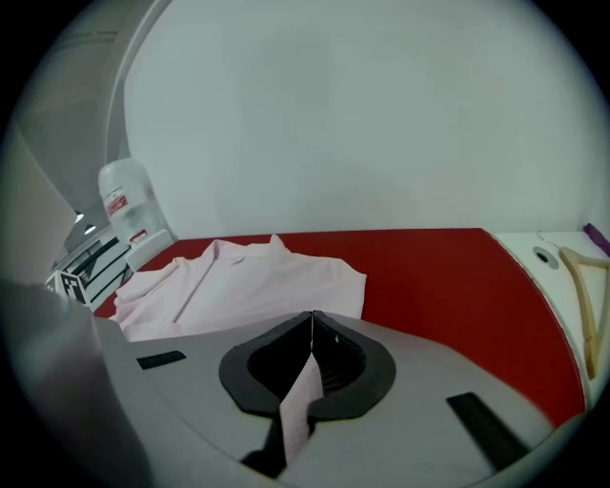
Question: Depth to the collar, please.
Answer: Depth: 32.1 cm.

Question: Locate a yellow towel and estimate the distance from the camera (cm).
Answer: I don't see the yellow towel anywhere in the frame.

